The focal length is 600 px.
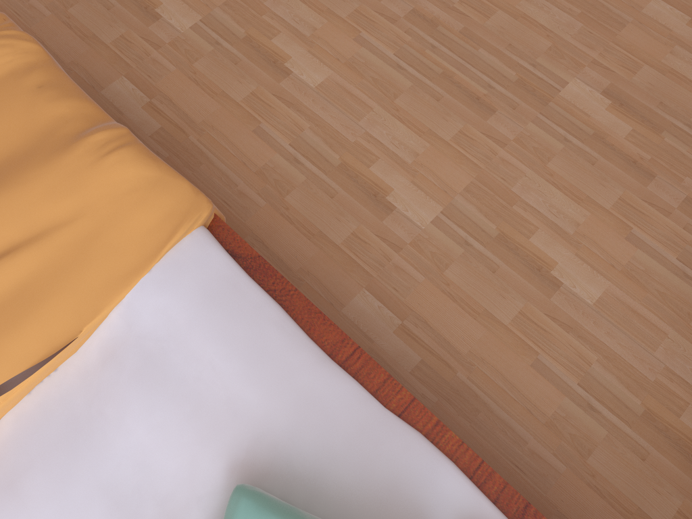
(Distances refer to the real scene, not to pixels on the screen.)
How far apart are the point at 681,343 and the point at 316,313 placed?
2.55 ft

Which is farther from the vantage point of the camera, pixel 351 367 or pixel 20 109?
pixel 20 109

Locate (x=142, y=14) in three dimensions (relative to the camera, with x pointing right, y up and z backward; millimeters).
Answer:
(-529, 638, -1560)

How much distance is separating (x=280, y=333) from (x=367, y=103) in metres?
0.74

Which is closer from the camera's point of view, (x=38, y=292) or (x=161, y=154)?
(x=38, y=292)

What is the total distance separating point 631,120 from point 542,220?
14.3 inches

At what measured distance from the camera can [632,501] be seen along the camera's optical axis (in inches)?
43.1

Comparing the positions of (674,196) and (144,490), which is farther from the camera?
(674,196)

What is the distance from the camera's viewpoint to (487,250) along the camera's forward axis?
1293 mm

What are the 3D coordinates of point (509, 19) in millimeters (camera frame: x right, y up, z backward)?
(424, 622, -1552)

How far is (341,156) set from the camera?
4.55 feet

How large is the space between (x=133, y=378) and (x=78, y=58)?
3.27ft

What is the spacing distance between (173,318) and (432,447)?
426 millimetres

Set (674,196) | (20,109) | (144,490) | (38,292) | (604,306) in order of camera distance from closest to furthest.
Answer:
(144,490) < (38,292) < (20,109) < (604,306) < (674,196)

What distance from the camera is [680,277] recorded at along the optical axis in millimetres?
1268

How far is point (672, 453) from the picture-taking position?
1.13 meters

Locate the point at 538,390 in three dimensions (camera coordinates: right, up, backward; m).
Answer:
(0.38, -0.26, -1.17)

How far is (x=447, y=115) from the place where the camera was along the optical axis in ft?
4.70

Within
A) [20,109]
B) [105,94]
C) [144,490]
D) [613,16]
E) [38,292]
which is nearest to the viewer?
[144,490]

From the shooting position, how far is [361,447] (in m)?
0.83

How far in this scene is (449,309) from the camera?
4.07ft

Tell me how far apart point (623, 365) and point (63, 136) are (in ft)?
3.70

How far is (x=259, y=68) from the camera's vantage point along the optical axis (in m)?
1.49
